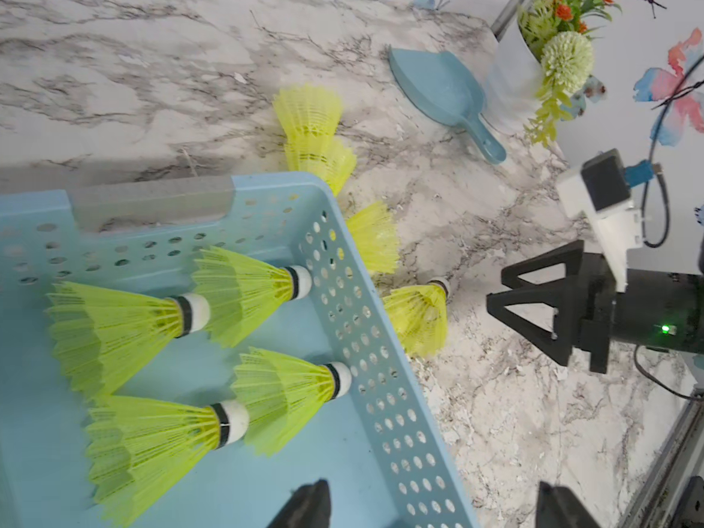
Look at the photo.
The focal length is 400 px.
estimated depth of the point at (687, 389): 53.3 centimetres
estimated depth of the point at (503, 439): 37.4 centimetres
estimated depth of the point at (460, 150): 53.3 centimetres
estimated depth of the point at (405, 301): 36.5 centimetres
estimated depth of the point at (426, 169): 48.7 centimetres
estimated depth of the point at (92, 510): 25.2 centimetres
